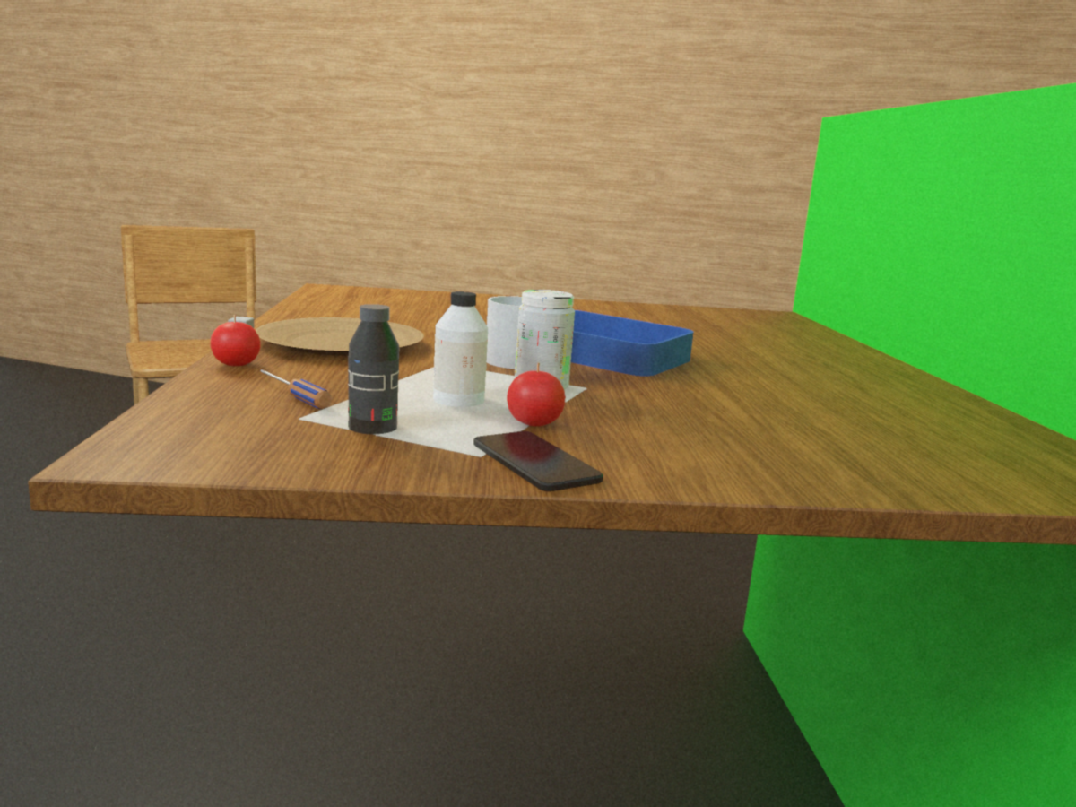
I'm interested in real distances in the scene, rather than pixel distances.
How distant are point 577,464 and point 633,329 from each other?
626 mm

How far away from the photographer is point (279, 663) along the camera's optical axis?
6.166ft

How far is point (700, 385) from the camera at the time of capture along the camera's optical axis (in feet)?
3.82

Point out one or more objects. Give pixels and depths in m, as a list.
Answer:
- bottle [460, 353]: 0.959 m
- tray [625, 351]: 1.193 m

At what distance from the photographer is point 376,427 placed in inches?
33.65

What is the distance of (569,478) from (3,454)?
297.4cm

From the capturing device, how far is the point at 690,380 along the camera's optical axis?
1.19 m

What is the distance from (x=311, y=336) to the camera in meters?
1.28

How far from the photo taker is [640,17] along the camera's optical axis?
298.6 centimetres

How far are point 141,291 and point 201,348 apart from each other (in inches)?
10.73

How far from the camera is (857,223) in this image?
162.7 centimetres

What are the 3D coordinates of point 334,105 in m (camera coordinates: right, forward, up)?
(-0.841, 3.413, 1.229)

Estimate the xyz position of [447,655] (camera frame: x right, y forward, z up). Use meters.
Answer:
(-0.213, 1.957, -0.597)

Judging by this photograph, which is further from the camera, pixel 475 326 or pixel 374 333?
pixel 475 326

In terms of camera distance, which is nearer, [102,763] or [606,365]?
[606,365]

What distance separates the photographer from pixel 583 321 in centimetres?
142.4

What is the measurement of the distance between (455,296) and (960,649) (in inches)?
36.18

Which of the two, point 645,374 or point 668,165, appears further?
point 668,165
